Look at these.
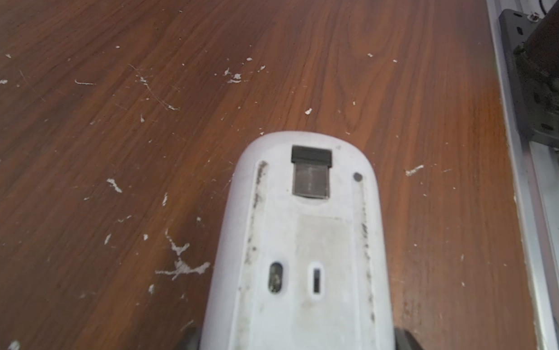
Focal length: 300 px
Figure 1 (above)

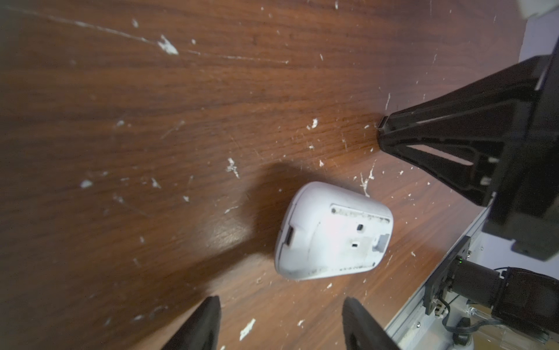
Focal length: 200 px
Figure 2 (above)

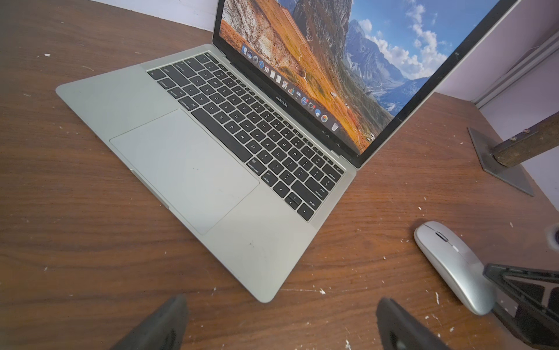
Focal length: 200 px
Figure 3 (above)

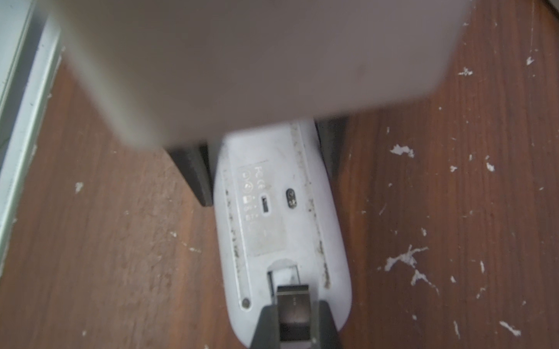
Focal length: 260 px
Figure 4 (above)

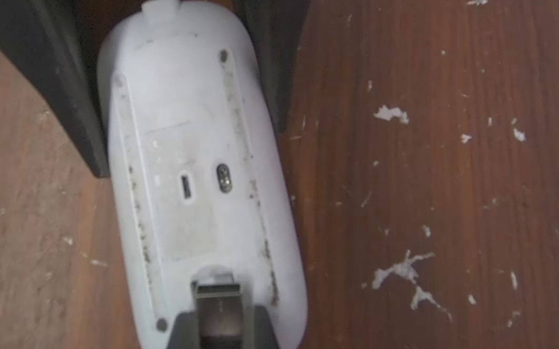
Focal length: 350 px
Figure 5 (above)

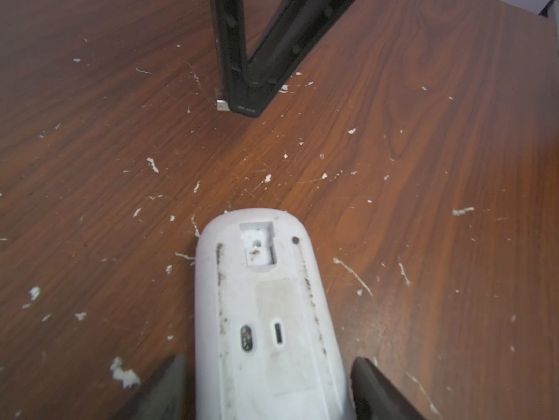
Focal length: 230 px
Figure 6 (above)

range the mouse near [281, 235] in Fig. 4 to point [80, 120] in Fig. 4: 12.4 centimeters
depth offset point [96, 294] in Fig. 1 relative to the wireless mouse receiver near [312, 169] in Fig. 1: 5.0 centimeters
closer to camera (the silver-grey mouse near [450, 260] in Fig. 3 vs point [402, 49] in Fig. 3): Point [402, 49] in Fig. 3
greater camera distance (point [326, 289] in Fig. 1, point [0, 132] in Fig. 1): Point [0, 132] in Fig. 1
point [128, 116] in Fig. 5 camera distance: 9.8 centimeters
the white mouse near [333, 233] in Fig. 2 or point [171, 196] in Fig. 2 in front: Point [171, 196] in Fig. 2
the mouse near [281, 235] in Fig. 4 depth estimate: 10.2 centimeters
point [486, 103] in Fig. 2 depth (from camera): 11.9 centimeters
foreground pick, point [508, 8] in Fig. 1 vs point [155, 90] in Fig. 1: Point [155, 90] in Fig. 1
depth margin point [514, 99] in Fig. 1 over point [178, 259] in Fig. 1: 8.6 centimeters
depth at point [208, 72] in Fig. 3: 33.1 centimeters
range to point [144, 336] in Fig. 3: 6.8 centimeters
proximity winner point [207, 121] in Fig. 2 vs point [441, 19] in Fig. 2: Point [207, 121] in Fig. 2
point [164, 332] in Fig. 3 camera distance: 7.7 centimeters
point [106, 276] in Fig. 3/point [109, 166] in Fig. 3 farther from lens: Point [109, 166] in Fig. 3
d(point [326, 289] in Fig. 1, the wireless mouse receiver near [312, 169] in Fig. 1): 4.2 centimeters
